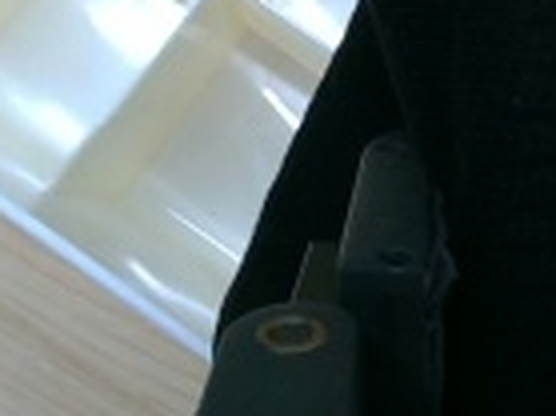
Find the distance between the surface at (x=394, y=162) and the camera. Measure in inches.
3.6 in.

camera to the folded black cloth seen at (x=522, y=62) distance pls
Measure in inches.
3.1 in.

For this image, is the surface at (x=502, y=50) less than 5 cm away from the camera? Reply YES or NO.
NO.

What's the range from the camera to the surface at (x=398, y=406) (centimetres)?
7.6 cm.

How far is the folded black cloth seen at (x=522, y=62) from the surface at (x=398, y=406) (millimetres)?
33 mm.

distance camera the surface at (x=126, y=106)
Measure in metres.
0.211 m.

